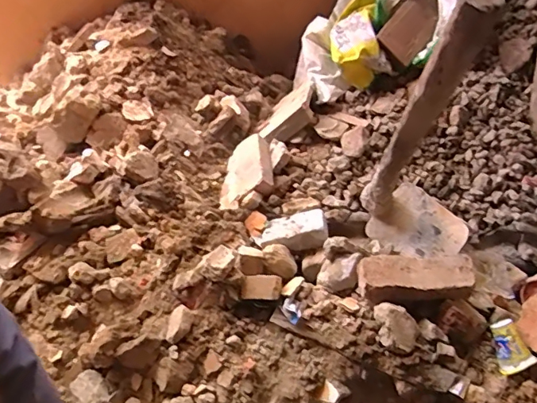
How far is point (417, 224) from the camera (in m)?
1.024
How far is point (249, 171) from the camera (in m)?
1.126
